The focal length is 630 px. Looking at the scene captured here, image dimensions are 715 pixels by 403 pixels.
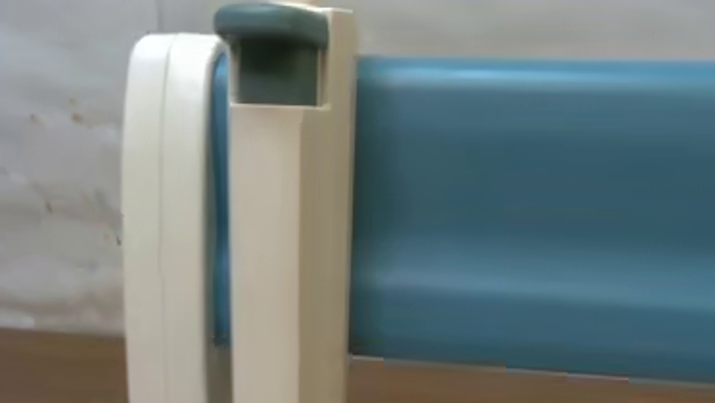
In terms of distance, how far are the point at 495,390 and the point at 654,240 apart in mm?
352

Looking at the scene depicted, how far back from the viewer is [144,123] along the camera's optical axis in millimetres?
162

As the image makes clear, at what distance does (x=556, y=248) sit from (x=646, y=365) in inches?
1.33

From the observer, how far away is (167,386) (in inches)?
6.76

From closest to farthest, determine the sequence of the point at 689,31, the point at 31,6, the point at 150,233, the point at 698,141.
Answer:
the point at 698,141
the point at 150,233
the point at 689,31
the point at 31,6

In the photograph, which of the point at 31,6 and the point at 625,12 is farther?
the point at 31,6

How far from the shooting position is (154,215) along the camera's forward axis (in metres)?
0.16

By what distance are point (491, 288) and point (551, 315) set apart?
0.59 inches

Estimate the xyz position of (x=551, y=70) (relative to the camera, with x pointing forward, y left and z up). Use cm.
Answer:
(14.3, -4.4, 2.9)

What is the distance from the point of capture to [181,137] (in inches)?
6.21

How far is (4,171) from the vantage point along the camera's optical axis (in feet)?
1.70

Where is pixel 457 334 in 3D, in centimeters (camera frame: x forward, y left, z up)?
(14.8, -2.4, -3.2)

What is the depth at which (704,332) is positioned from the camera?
135 millimetres

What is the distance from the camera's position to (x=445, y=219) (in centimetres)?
14.9

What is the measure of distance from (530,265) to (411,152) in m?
0.04

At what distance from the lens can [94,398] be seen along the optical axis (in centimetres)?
46.5

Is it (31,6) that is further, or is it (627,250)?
(31,6)
